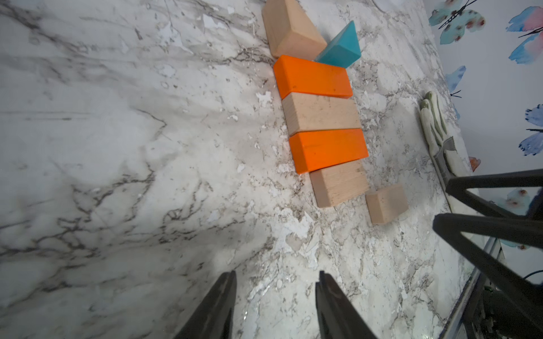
How far into the scene is the teal wooden triangle near (x=340, y=47), counting from the camera? No need to be exact. Tell me briefly.
Answer: The depth is 18 centimeters.
Give me the depth of the tan wooden triangle near (x=291, y=29). No need to be exact. Tell me briefly.
Answer: That's 14 centimeters.
Depth comparison between the surface at (x=198, y=54) and the surface at (x=396, y=293): which is farther? Tell me briefly.
Answer: Farther: the surface at (x=396, y=293)
